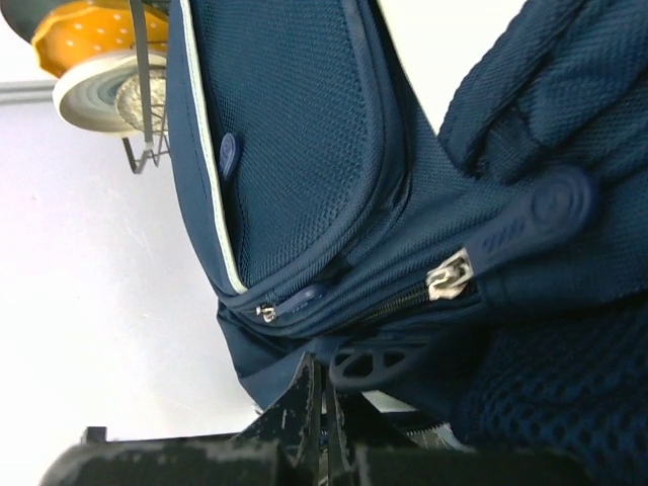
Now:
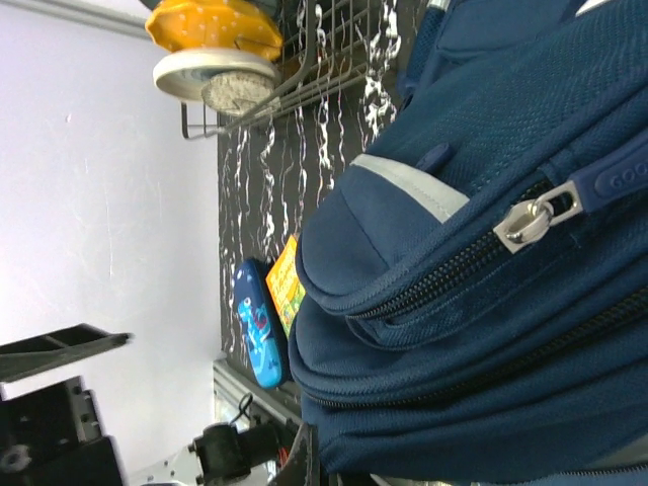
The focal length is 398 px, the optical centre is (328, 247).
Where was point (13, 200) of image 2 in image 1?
[42, 347]
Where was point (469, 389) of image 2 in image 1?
moved
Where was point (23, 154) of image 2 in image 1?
[46, 299]
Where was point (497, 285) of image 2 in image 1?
moved
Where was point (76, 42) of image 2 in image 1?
[79, 184]
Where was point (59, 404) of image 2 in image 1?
moved
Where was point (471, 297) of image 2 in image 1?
moved
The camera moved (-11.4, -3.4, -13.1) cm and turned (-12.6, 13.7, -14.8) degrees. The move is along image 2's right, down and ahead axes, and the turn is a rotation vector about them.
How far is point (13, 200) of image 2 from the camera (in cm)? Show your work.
Same point in image 1: (42, 347)
Lens distortion: small
With the camera's turn undone = (42, 347) rotated by (12.6, -13.7, 14.8) degrees = (-140, 164)
Disparity in x = -140 − 13 = -153 px
Pixels from centre = -140 − 328 = -468 px
Depth = (focal length × move right − pixels from centre × move ahead) ÷ disparity = (398 × (-11.4) − (-468) × (-13.1)) ÷ (-153) = (-4537.2 − 6130.8) ÷ (-153) = -10668 ÷ (-153) = 69.7 cm
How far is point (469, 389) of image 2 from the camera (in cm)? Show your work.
Same point in image 1: it moved, so can't triangulate
Depth ≈ 10.1 cm
